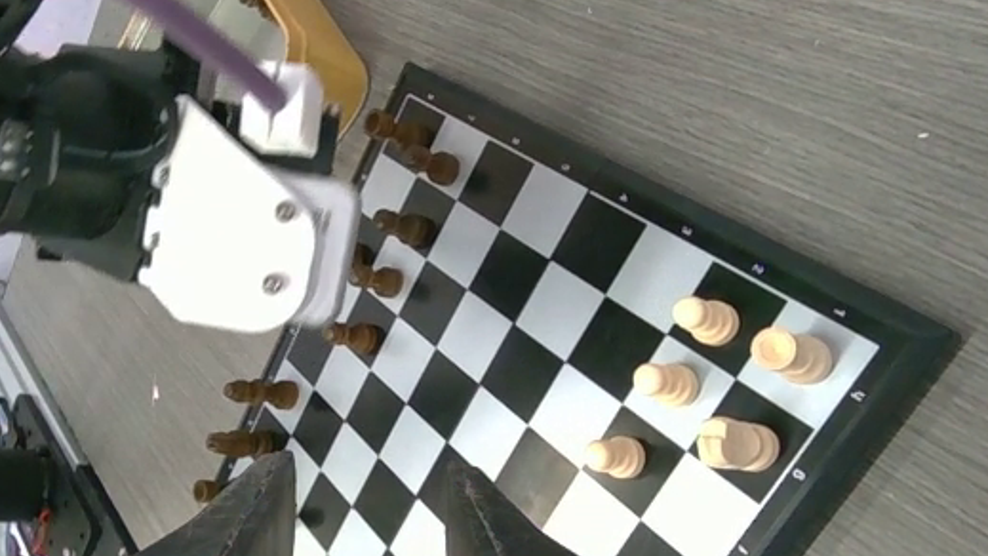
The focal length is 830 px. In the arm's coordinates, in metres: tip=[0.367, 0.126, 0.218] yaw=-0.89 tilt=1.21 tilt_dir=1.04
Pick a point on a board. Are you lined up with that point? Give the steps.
Board: pixel (526, 320)
Where the gripper would land if lowered straight down: (746, 505)
Offset right in the picture ~ -0.087 m
Offset up in the picture ~ 0.081 m
Picture right, in the arm's axes = (cos(yaw), sin(yaw)) = (cos(-0.89), sin(-0.89)) = (0.629, -0.777)
Picture up, in the arm's axes = (-sin(yaw), cos(yaw)) = (0.777, 0.629)
Move = offset right * picture right + offset up * picture up = -0.087 * (0.629, -0.777) + 0.081 * (0.777, 0.629) = (0.008, 0.119) m
Goal = tip + move = (0.367, 0.126) + (0.008, 0.119) = (0.375, 0.245) m
Length of the move = sqrt(0.008**2 + 0.119**2) = 0.119 m
Lined up (within 0.02 m)? 0.119 >= 0.02, so no
